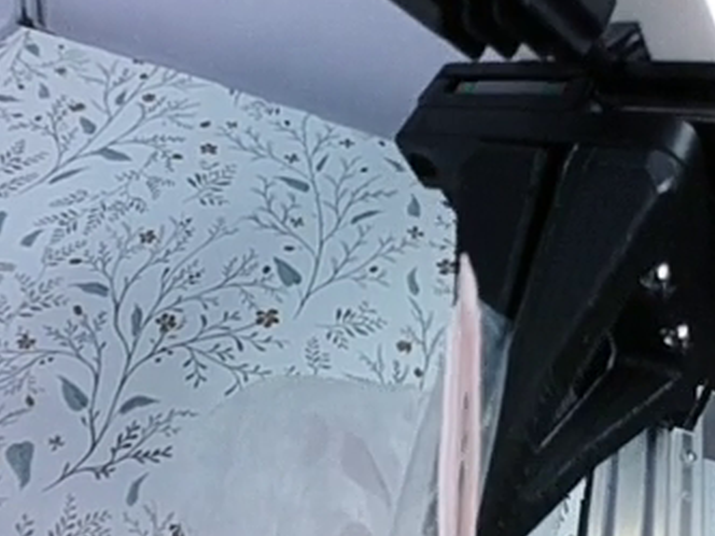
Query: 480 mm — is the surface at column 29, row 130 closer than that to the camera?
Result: no
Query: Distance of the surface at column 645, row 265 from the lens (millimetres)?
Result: 124 mm
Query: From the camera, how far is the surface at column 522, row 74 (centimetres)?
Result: 15.7 cm
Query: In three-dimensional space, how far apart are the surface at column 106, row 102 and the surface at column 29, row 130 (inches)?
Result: 3.4 in
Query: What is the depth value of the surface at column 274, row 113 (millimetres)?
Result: 733 mm
